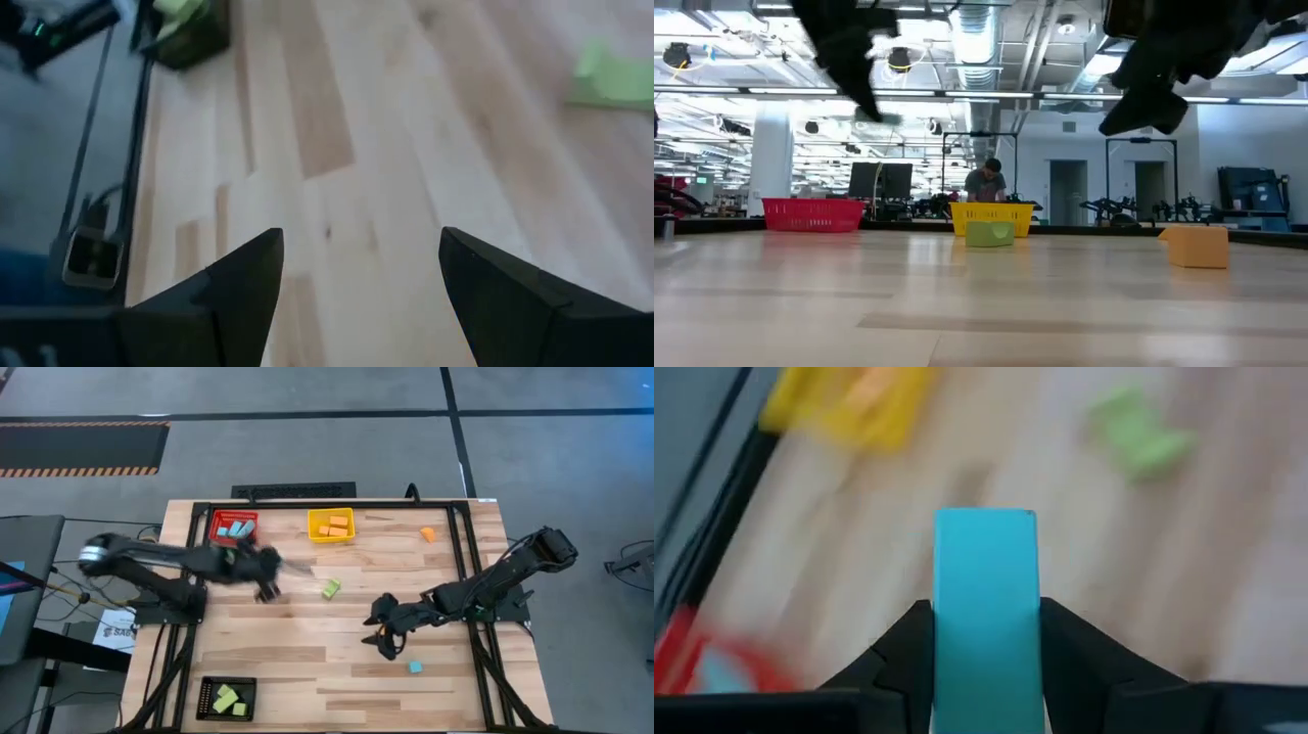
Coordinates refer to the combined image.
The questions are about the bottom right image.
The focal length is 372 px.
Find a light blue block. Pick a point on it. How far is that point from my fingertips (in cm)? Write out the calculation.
Where the fingertips would meet: at (979, 619), depth ~ 11.0 cm
Light blue block: at (986, 619), depth ~ 9.3 cm
Ahead = object depth - fingertip depth = 9.3 - 11.0 = -1.7 cm
Right of the fingertips ~ 0.0 cm
Down from the fingertips ~ -0.3 cm
Total distance = sqrt(ahead**2 + right**2 + down**2) = sqrt((-1.7)**2 + 0.0**2 + (-0.3)**2) = 1.7 cm
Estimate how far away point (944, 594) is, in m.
0.095
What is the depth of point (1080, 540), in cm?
25.9
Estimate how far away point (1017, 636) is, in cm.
9.2
